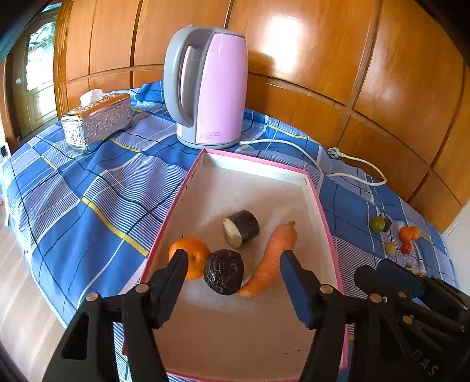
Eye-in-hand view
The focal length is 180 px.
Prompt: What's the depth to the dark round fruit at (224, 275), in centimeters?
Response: 14.0 cm

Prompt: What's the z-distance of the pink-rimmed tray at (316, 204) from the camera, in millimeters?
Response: 240 mm

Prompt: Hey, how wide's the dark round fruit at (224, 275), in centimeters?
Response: 3.3 cm

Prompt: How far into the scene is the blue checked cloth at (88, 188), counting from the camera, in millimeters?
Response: 215 mm

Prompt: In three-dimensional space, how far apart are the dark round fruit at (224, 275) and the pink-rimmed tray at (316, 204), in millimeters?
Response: 172 mm

